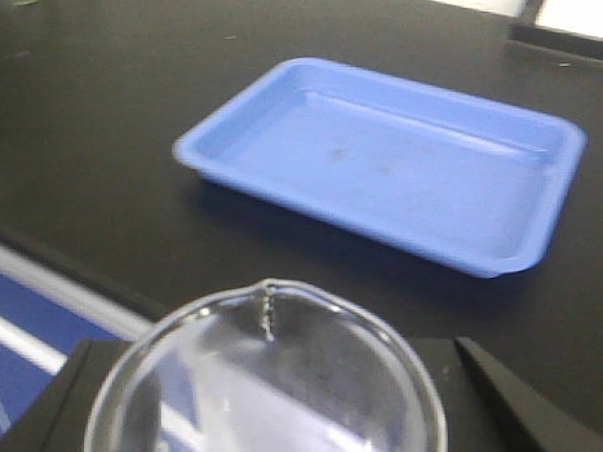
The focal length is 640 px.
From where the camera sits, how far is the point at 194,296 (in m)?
0.479

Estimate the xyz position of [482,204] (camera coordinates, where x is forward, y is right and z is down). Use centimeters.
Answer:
(58.9, 16.4, -2.0)

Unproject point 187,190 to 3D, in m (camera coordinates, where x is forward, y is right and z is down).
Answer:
(0.582, -0.105, -0.033)

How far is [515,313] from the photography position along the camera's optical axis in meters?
0.482

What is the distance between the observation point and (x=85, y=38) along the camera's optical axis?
33.25 inches

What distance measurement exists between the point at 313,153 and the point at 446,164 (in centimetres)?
13.2

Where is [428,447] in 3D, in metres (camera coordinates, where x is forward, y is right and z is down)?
(0.090, 0.017, 0.031)

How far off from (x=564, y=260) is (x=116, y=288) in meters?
0.359

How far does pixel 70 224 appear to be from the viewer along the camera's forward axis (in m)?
0.539

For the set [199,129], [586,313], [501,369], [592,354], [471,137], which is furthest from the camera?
[471,137]

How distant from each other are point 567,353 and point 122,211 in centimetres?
37.1

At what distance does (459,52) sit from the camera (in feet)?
2.787

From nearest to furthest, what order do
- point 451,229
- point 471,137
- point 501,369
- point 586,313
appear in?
1. point 501,369
2. point 586,313
3. point 451,229
4. point 471,137

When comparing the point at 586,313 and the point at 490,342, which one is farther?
the point at 586,313

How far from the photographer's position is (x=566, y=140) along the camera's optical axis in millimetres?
630

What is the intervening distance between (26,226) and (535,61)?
0.648m

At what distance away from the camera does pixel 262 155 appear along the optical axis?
0.632 metres

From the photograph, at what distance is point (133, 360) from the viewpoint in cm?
10.1

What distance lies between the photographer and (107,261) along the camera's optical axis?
0.505 metres

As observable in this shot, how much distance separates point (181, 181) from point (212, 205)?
0.050m

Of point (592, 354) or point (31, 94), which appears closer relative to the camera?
point (592, 354)

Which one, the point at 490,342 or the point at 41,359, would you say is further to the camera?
the point at 41,359
